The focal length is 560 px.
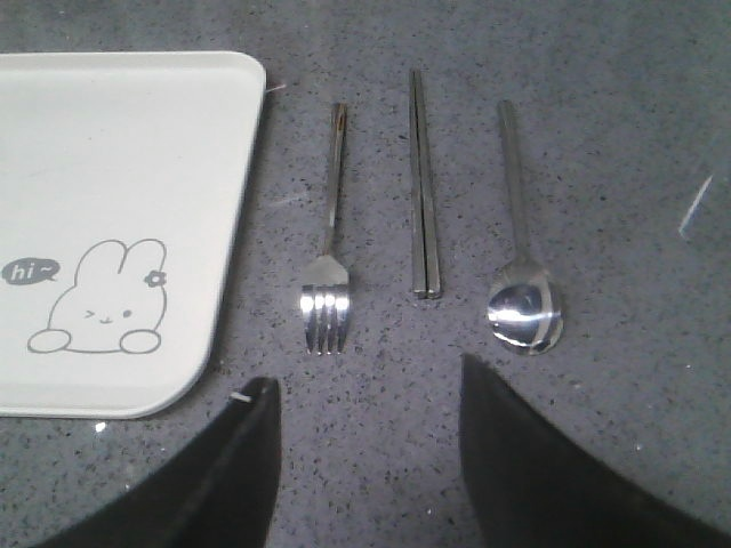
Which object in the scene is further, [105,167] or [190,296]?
[105,167]

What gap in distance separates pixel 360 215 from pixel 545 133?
13.3 centimetres

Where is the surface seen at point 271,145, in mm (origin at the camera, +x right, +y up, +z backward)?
(-59, 75, -364)

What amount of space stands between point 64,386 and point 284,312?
0.359 feet

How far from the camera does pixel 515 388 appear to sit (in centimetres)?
26.2

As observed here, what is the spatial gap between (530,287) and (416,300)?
5.9 cm

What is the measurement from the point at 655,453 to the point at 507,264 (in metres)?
0.109

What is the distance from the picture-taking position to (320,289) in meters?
0.296

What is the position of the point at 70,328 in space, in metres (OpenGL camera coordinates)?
(-0.149, -0.034, -0.290)

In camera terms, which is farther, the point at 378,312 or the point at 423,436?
the point at 378,312

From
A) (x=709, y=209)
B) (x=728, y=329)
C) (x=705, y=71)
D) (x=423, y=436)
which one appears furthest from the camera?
(x=705, y=71)

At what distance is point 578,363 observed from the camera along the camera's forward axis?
26.7cm

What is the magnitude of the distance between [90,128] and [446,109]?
0.237 m

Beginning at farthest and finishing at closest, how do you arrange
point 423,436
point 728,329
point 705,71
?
point 705,71
point 728,329
point 423,436

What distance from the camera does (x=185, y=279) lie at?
0.996 feet

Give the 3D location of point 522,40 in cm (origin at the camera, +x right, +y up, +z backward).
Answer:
(11.7, 16.1, -41.5)

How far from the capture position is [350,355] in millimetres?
276

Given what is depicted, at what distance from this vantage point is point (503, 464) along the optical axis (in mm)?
86

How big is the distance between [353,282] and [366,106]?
14.1 cm

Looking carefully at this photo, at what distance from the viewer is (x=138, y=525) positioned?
66 mm

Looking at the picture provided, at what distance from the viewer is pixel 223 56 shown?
401mm

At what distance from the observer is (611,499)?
0.227ft

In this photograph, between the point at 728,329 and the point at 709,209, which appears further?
the point at 709,209
